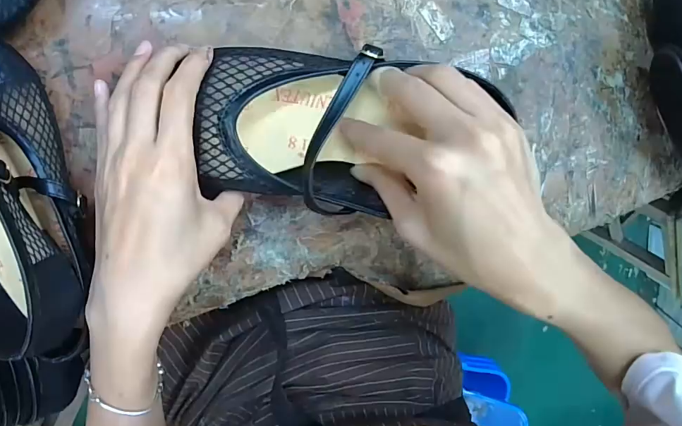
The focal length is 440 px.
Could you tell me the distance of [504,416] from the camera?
103.3cm

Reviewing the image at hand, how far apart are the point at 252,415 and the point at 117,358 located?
16.6cm

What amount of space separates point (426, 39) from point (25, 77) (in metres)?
0.26

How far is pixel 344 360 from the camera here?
353 millimetres

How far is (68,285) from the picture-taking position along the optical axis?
0.22m

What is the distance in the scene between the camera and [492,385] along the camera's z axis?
113.1 centimetres

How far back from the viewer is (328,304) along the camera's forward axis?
39.8 cm

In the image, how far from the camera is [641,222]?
1.27m

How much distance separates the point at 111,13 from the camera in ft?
0.78

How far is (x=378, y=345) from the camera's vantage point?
0.38 m

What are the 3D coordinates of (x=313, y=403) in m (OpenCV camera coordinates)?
(-0.019, 0.150, 0.322)

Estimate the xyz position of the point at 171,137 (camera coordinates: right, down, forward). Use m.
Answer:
(-0.085, -0.040, 0.207)

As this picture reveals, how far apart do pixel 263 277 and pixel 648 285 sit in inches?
67.21

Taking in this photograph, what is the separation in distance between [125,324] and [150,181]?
79 mm

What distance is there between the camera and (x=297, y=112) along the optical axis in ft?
0.87

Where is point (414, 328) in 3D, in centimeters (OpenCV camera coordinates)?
(7.3, 10.8, 40.3)
